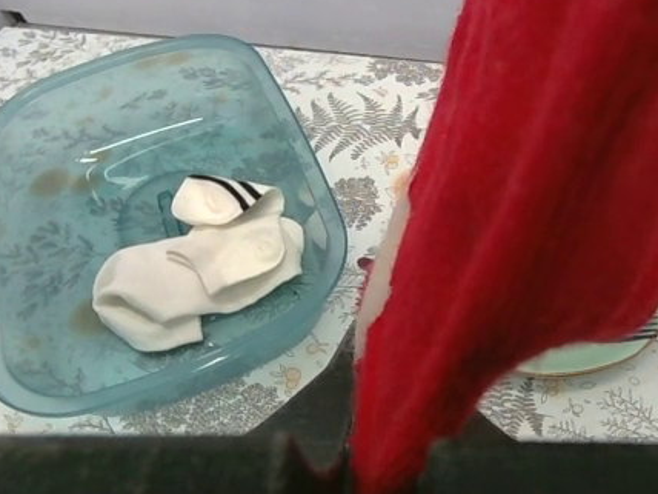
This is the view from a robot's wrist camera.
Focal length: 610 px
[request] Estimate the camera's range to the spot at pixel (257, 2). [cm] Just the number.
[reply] 69.6
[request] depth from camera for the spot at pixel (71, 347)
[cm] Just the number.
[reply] 48.8
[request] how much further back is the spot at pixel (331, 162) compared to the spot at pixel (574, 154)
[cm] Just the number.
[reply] 50.8
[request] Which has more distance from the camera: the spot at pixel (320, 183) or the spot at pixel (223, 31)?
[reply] spot at pixel (223, 31)
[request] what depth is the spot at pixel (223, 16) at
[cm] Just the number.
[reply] 72.9
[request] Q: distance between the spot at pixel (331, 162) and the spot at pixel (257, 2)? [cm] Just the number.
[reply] 24.9
